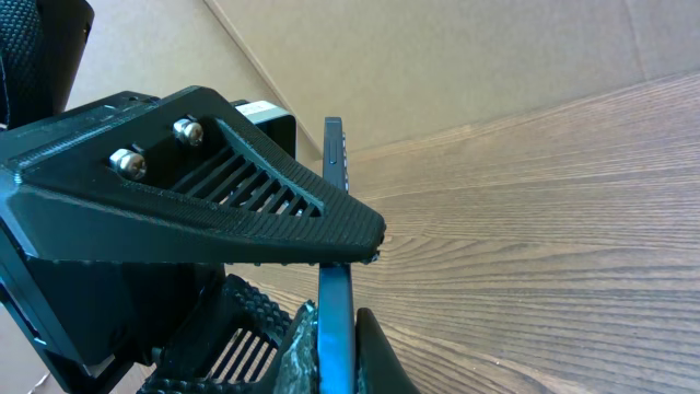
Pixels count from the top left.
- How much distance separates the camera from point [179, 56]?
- Roughly 79.6 centimeters.
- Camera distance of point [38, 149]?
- Roughly 7.2 centimeters.
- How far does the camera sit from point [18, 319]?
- Roughly 9.9 centimeters.
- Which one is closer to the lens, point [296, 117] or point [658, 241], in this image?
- Point [658, 241].
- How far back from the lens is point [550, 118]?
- Roughly 47.6 centimeters.
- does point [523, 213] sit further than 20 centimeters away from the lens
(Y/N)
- Y.
